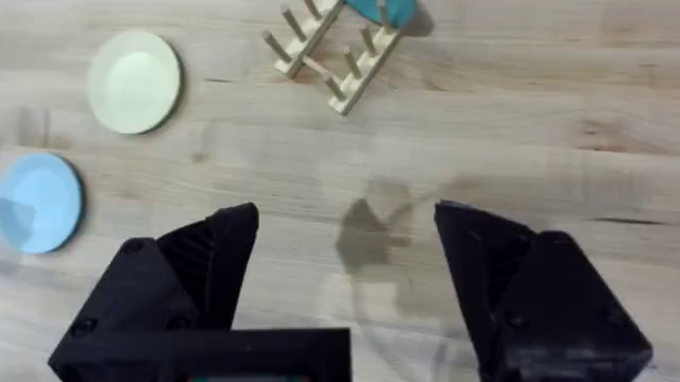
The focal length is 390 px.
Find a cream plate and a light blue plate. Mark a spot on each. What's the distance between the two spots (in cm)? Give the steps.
Cream plate: pixel (133, 79), depth ≈ 42.9 cm
Light blue plate: pixel (40, 192), depth ≈ 44.6 cm
Difference across the image ≈ 17.1 cm
Depth difference = 44.6 - 42.9 = 1.7 cm
Total distance = √(difference across the image² + depth difference²) = √(17.1² + 1.7²) = 17.2 cm
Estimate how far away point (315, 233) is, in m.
0.381
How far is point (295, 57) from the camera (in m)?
0.378
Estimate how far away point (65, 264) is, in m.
0.438
